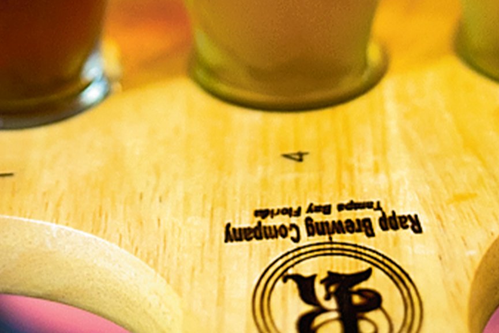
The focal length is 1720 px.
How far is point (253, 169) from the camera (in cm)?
38.0
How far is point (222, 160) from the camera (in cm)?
38.2
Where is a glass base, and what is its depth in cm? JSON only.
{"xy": [282, 81], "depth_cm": 40.2}
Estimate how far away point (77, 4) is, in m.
0.396
